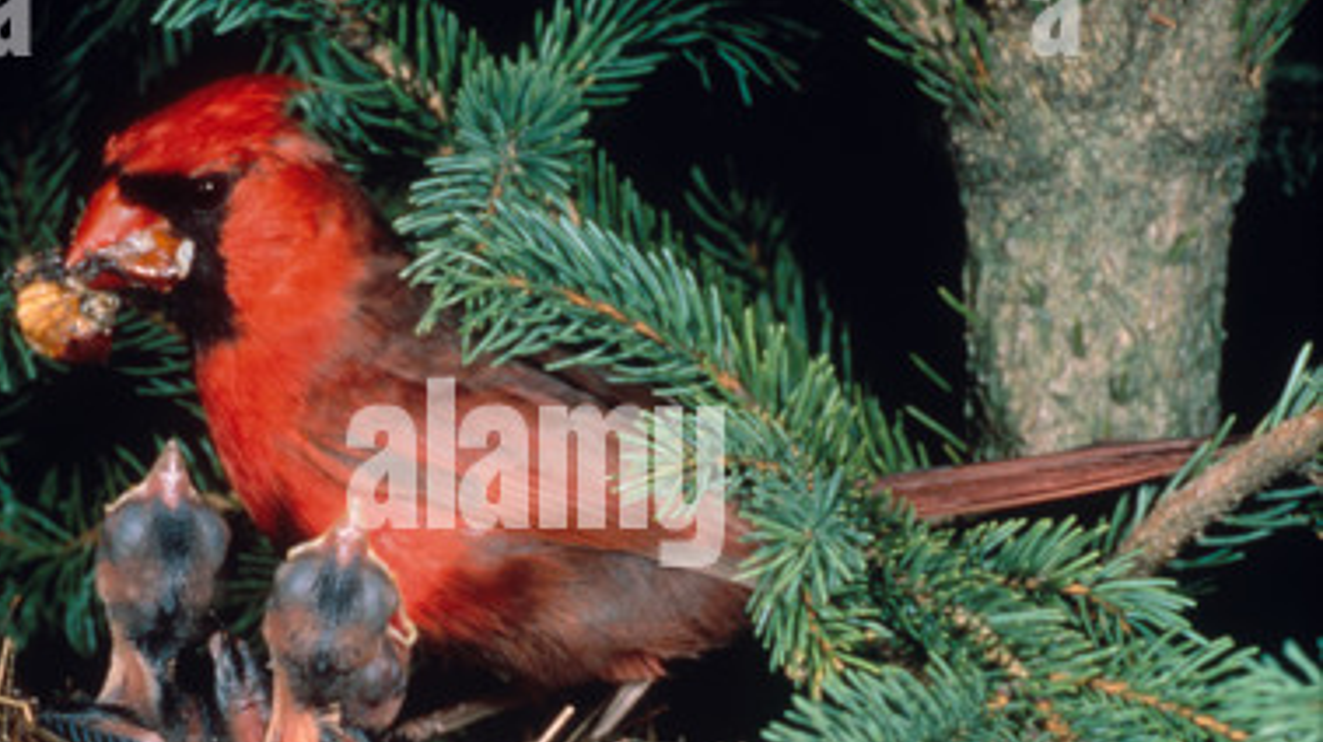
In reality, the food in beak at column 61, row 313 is thirteen millimetres wide.
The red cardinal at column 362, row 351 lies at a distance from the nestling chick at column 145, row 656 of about sixty-six millimetres.
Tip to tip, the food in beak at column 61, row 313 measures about twenty-one millimetres.
